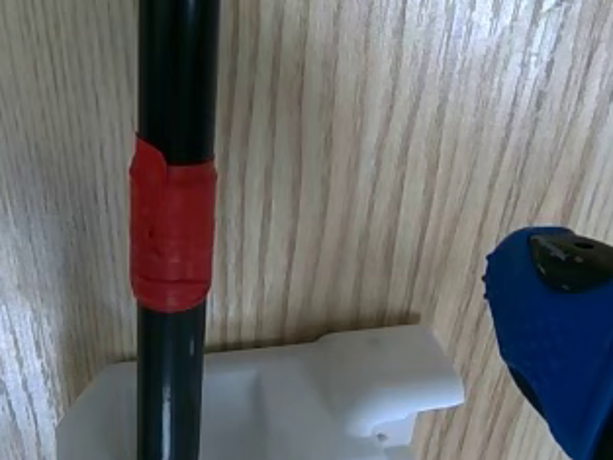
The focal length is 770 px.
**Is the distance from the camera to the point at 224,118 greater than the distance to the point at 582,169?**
No.

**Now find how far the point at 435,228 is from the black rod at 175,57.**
About 82 millimetres.

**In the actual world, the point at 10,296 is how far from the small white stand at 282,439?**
About 61 millimetres.

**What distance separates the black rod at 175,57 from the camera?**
About 100 millimetres.

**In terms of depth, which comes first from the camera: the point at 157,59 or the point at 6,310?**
The point at 157,59.

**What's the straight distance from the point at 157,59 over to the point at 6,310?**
About 73 millimetres.

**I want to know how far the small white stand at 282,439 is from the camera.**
About 155 millimetres.

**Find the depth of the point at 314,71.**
About 138 millimetres.

